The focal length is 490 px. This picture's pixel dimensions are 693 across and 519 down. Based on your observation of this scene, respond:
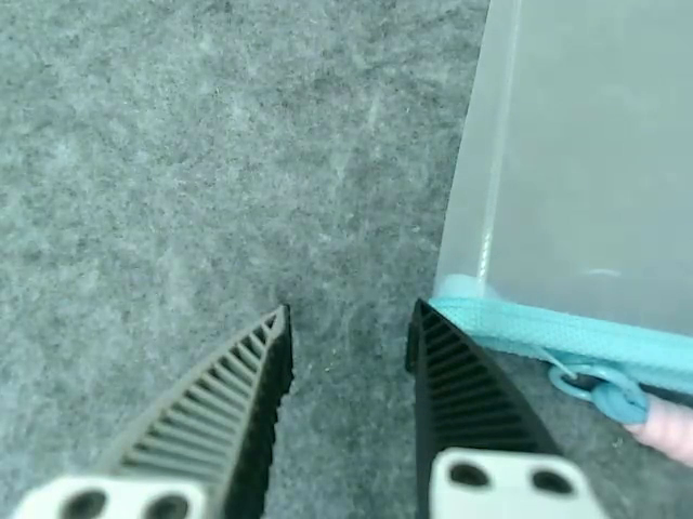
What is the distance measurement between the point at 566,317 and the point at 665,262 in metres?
0.045

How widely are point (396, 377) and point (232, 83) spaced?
122 millimetres

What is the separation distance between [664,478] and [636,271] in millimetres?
63

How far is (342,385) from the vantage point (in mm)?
158

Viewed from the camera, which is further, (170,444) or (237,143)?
(237,143)

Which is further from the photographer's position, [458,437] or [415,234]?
[415,234]

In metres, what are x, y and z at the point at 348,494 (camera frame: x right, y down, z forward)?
(0.001, 0.072, 0.151)

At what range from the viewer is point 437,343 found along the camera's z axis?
120 millimetres

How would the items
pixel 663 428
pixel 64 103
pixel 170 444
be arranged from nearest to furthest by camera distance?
pixel 170 444 < pixel 663 428 < pixel 64 103

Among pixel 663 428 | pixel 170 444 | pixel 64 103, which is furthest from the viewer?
pixel 64 103

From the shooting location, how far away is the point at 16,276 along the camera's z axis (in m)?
0.168

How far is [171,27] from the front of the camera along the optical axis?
0.189 m

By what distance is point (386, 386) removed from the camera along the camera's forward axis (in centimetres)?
15.8

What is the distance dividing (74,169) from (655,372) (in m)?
0.202

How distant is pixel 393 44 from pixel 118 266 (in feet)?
0.422

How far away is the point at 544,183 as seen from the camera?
168 millimetres

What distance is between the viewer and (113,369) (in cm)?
16.1

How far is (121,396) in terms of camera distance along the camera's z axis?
159 mm

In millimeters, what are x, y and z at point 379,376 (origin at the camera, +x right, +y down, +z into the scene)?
(11, 37, 158)

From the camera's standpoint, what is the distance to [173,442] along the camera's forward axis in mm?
90

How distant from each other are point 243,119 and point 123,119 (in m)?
0.044

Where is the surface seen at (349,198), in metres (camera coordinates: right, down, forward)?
(0.002, -0.023, 0.172)

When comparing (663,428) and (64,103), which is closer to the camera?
(663,428)
